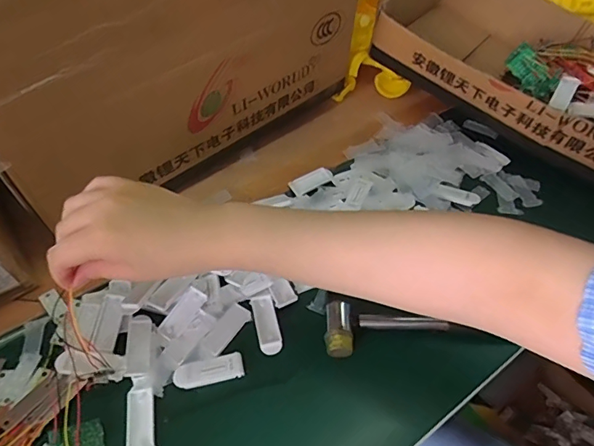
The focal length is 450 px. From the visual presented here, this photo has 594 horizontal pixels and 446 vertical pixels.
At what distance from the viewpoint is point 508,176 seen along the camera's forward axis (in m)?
0.547

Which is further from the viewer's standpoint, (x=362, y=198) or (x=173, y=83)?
(x=362, y=198)

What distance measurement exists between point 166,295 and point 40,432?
0.141m

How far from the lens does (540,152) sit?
0.540m

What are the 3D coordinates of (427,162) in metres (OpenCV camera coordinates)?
(0.158, -0.073, 0.539)

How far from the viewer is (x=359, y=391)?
14.80 inches

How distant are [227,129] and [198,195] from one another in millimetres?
83

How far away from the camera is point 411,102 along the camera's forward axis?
2.094 feet

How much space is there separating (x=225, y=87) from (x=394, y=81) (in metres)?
0.286

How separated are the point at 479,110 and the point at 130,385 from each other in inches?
19.38

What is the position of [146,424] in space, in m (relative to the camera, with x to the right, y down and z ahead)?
(-0.118, 0.159, 0.350)

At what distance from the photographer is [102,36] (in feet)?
1.142

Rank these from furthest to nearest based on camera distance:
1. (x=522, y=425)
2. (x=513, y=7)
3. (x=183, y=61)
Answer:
(x=522, y=425) > (x=513, y=7) > (x=183, y=61)

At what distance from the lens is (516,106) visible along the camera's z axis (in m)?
0.515

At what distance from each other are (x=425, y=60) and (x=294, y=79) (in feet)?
0.548

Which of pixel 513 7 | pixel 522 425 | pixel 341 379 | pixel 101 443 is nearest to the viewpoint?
pixel 101 443

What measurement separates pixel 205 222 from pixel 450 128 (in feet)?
1.399

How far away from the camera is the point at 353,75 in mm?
634

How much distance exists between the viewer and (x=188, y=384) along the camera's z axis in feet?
1.226

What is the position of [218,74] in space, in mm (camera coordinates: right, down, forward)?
(-79, -150, 450)

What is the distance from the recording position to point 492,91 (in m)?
0.523

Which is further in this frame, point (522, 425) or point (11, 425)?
point (522, 425)
